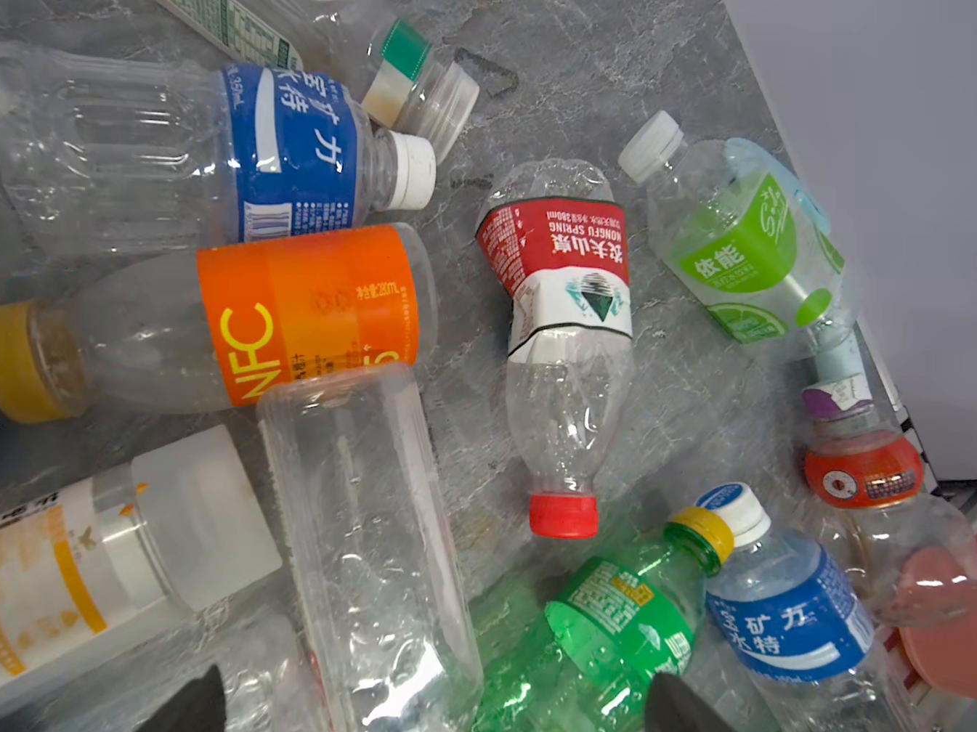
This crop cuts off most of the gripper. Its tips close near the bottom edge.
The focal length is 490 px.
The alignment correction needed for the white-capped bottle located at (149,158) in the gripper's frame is 9.6 cm left and 9.0 cm up.
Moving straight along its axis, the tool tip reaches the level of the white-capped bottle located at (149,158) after 13.8 cm.
